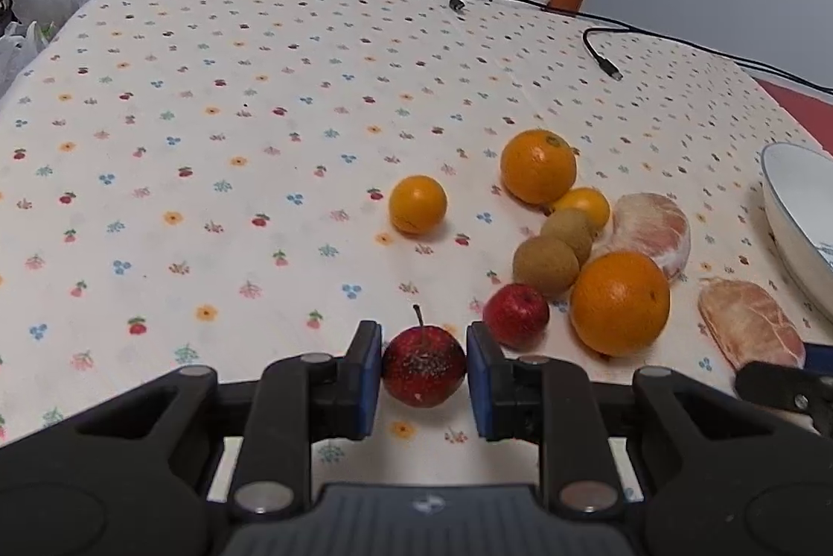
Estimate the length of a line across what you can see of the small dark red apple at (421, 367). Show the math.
True size ≈ 2.3 cm
Endpoints: (399, 401), (447, 331)
Size in pixels = √((447 - 399)² + (401 - 331)²) = 85 px
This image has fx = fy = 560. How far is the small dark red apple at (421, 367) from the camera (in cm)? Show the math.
Depth = focal length × true size / size in pixels = 560 × 2.3 / 85 = 15.2 cm
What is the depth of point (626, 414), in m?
0.10
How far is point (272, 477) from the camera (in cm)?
6.4
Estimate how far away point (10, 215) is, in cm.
18.6
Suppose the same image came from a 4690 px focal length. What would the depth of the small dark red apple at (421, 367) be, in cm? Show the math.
Depth = focal length × true size / size in pixels = 4690 × 2.3 / 85 = 126.9 cm
